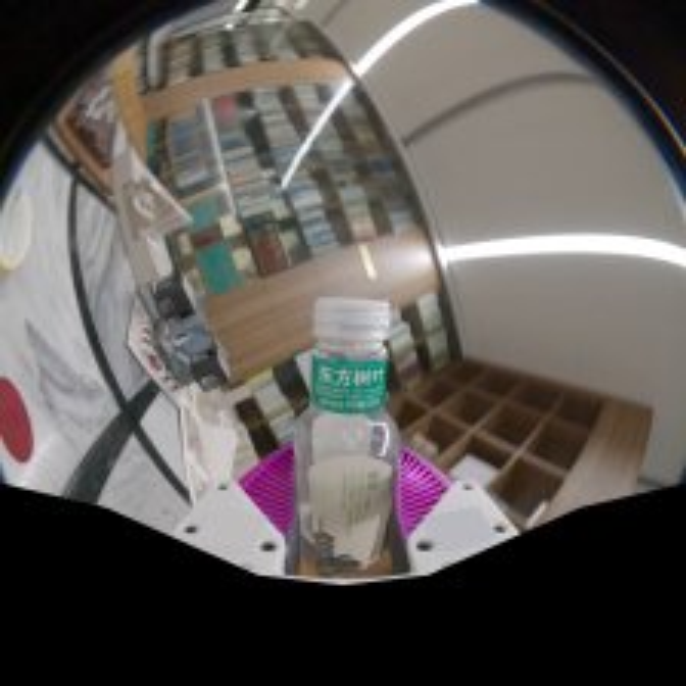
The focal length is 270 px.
Distance of point (x=283, y=289) from the lens (m)? Answer in a sentence.

Point (x=283, y=289) has a depth from the camera of 2.26 m.

Judge whether point (x=344, y=206) lies more than 4.9 m away from the camera. Return a boolean.

False

Is point (x=157, y=500) in front of point (x=442, y=316), as seen from the camera? Return a boolean.

True

What is the distance between the camera and point (x=133, y=240) (m)? Answer in a sentence.

Point (x=133, y=240) sits 0.61 m from the camera.

Tell me how far it is between point (x=442, y=316) and point (x=283, y=289). Measure in m. Answer in a sentence.

Measured in 3D, the distance from point (x=442, y=316) to point (x=283, y=289) is 1.92 m.

Given 1 m, is point (x=531, y=222) nearer the camera than that? Return a boolean.

False

distance camera point (x=442, y=396)
Measure in m. Answer in a sentence.

From the lens, point (x=442, y=396) is about 3.09 m away.

